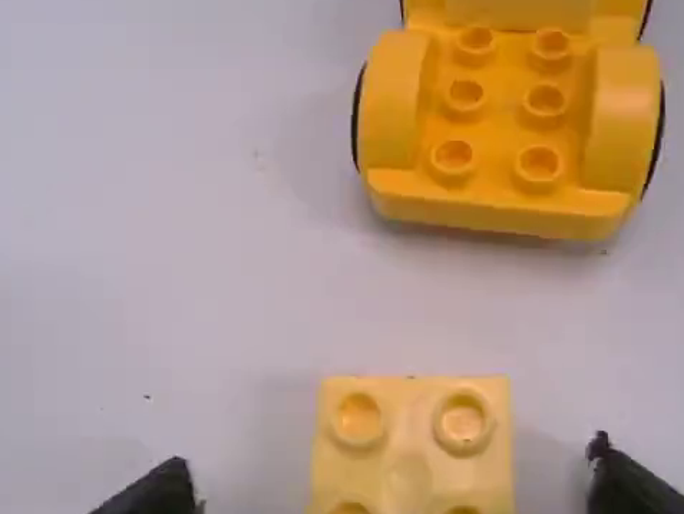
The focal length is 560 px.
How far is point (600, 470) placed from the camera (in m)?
0.083

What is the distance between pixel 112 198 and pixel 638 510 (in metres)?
0.136

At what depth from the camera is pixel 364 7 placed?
16.9 centimetres

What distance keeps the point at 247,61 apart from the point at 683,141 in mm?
119

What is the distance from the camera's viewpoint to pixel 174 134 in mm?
157

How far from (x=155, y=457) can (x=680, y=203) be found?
0.125m

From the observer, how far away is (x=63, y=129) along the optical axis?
0.544 feet

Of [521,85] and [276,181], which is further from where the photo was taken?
[276,181]

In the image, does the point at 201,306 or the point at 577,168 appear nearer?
the point at 577,168

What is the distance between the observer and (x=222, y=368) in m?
0.121

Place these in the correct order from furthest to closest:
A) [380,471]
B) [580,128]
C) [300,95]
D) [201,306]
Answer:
1. [300,95]
2. [201,306]
3. [580,128]
4. [380,471]

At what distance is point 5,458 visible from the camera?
120mm

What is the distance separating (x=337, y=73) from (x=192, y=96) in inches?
1.63

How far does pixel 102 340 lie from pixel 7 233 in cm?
4.5

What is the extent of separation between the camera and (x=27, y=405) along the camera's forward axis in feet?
0.411

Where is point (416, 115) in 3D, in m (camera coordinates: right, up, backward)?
(0.015, 0.027, -0.110)

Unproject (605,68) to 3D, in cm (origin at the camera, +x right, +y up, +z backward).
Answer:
(4.9, 3.5, -10.1)

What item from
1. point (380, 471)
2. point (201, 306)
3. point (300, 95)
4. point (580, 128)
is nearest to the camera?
point (380, 471)

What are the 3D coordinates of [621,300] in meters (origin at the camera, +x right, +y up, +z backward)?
(0.058, -0.009, -0.111)

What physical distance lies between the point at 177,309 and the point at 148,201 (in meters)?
0.033

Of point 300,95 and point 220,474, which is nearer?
point 220,474

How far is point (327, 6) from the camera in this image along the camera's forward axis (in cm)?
17.3

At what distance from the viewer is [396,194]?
111mm
